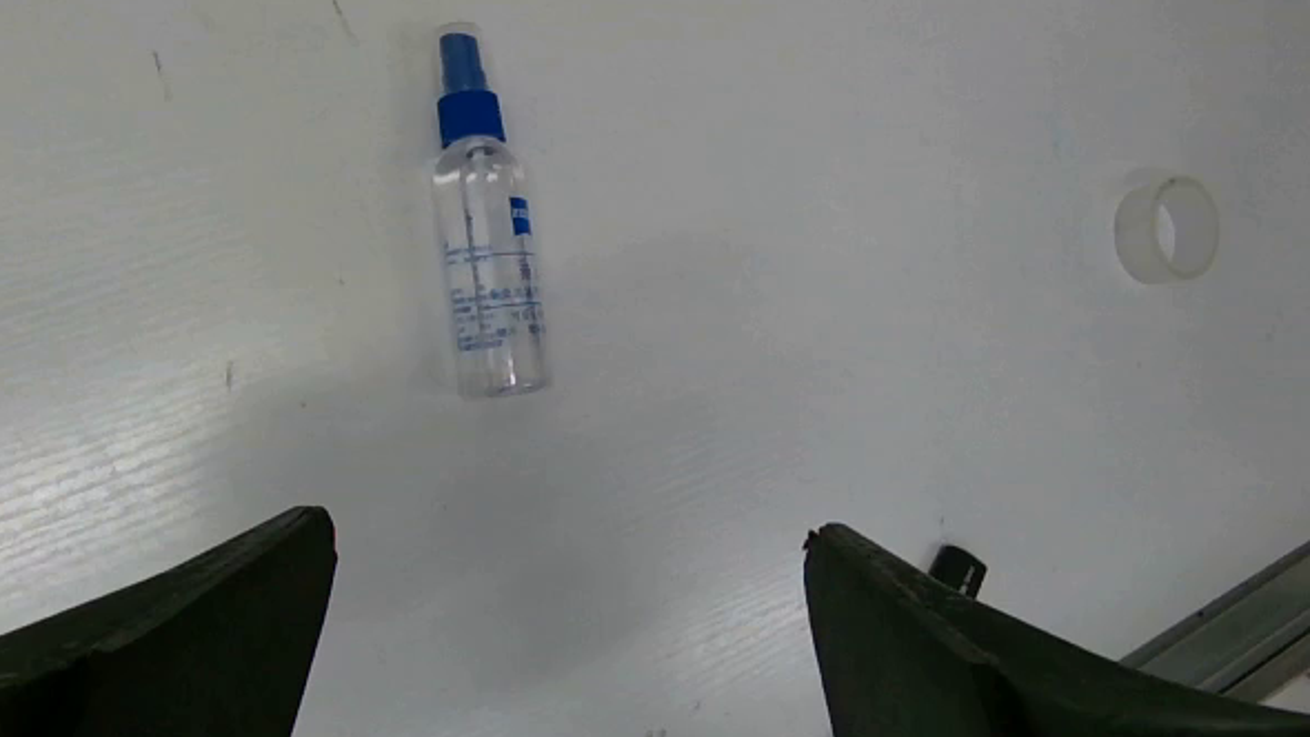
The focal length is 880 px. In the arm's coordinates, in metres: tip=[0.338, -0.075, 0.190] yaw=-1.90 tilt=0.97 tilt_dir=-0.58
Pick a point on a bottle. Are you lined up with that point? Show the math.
Bottle: at (478, 180)
Going straight down, the gripper lands at: (417, 503)
Error right in the image ≈ 0.015 m
Error up in the image ≈ 0.112 m
Image right, in the arm's axes = (cos(yaw), sin(yaw)) = (cos(-1.90), sin(-1.90)) = (-0.323, -0.946)
Image up, in the arm's axes = (-sin(yaw), cos(yaw)) = (0.946, -0.323)
Move = error right × image right + error up × image up = 0.015 × (-0.323, -0.946) + 0.112 × (0.946, -0.323) = (0.101, -0.050) m
Goal = tip + move = (0.338, -0.075) + (0.101, -0.050) = (0.439, -0.125) m
Length of the move = √(0.101² + (-0.050)²) = 0.113 m
Lined up (within 0.02 m)? 0.113 ≥ 0.02, so no
